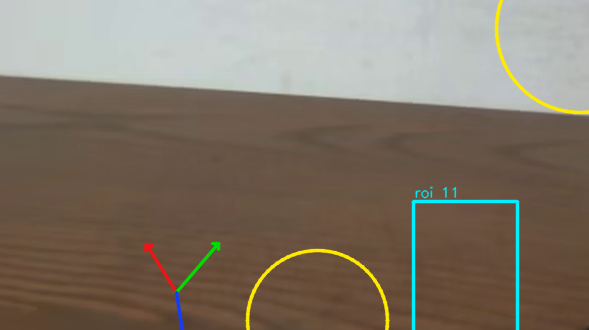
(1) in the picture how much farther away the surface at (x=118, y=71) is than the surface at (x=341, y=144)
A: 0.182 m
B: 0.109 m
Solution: B: 0.109 m
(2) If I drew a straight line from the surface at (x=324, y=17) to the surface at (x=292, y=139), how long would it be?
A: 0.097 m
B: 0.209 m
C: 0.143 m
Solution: C: 0.143 m
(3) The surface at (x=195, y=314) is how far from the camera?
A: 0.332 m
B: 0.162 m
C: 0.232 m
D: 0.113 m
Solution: A: 0.332 m
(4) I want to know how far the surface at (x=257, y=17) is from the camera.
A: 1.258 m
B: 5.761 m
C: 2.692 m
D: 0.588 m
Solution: D: 0.588 m
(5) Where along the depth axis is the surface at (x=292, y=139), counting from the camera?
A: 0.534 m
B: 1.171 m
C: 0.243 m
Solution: A: 0.534 m
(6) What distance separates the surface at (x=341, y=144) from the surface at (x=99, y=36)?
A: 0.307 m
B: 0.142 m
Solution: A: 0.307 m
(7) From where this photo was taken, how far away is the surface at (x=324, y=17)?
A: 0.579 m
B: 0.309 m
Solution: A: 0.579 m
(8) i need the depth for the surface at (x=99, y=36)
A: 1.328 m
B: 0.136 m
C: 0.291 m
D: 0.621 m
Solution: D: 0.621 m
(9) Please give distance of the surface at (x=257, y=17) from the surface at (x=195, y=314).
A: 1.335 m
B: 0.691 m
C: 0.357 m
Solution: C: 0.357 m
